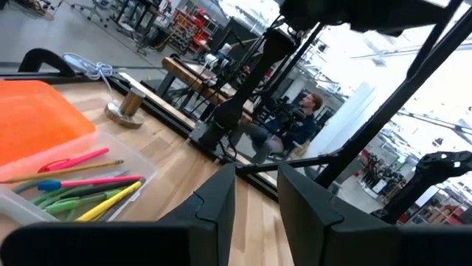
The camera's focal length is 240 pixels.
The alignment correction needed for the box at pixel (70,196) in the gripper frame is 9.1 in to the left and 5.0 in down.
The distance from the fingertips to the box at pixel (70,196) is 12.3 in.
